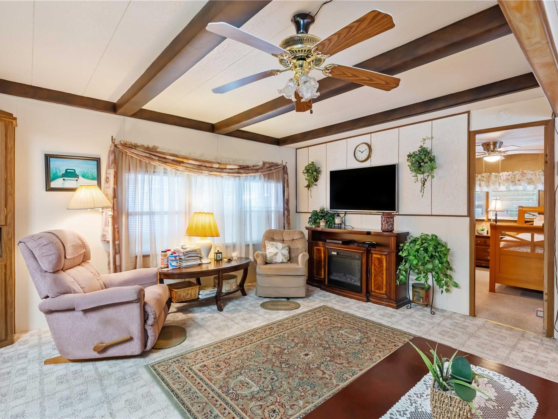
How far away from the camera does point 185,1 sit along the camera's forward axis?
5.96 feet

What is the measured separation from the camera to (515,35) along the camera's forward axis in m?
1.52

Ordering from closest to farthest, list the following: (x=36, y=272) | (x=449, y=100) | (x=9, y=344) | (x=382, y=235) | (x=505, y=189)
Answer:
(x=36, y=272) → (x=9, y=344) → (x=449, y=100) → (x=382, y=235) → (x=505, y=189)

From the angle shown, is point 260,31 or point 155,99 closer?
point 260,31

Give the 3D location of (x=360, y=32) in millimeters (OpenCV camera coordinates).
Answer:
(415, -906, 1513)

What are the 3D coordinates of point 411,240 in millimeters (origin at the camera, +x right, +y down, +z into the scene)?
(1728, 407, 3868)

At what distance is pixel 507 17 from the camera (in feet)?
4.45

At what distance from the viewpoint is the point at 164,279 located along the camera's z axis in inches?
151

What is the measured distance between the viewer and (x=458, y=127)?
3636 millimetres

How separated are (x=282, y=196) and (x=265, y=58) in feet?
10.4

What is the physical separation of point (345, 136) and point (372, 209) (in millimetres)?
1306

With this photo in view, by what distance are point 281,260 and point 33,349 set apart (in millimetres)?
2941

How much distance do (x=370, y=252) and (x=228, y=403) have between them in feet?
9.25

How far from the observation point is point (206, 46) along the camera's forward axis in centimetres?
208

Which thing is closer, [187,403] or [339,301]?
[187,403]

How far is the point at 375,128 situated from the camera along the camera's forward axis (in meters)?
4.41

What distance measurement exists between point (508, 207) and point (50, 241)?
8.49 m

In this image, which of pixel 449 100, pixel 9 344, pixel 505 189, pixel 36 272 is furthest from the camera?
pixel 505 189

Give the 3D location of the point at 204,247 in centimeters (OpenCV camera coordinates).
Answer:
(-101, 51, 397)

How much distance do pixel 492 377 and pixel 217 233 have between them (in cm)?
316

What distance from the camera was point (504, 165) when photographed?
6.82 meters

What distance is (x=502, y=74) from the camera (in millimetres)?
2731

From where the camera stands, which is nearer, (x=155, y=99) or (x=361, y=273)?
(x=155, y=99)
